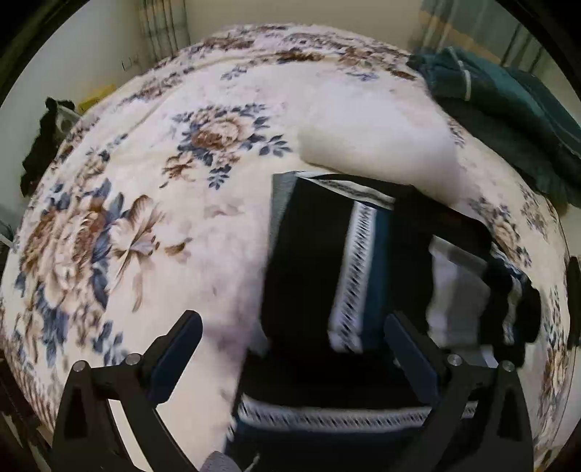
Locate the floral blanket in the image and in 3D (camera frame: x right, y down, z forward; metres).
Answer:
(218, 236), at (-0.090, -0.012, 0.258)

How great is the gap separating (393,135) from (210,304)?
0.368m

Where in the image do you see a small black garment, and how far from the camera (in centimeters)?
(308, 254), 24.7 centimeters

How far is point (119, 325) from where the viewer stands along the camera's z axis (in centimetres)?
19.7

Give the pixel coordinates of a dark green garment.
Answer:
(508, 109)

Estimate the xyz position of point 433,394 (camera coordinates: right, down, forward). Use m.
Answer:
(0.052, 0.055, 0.057)

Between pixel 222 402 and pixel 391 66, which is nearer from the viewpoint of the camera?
pixel 222 402

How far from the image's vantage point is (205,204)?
10.80 inches

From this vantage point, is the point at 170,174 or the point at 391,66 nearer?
the point at 170,174

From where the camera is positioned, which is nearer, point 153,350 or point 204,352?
point 153,350

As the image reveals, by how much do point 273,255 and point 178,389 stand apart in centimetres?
18.7

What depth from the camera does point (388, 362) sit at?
0.201 m

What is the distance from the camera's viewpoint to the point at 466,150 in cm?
41.5

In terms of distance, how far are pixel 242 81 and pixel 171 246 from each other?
0.451m

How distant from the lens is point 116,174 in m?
0.292

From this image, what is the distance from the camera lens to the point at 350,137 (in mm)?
309

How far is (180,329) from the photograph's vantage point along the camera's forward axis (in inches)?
3.46

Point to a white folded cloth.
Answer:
[377,145]

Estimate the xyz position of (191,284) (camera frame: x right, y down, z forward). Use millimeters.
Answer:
(-113, 42, 231)

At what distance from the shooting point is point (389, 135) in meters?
0.313

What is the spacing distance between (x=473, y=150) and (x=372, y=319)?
579mm
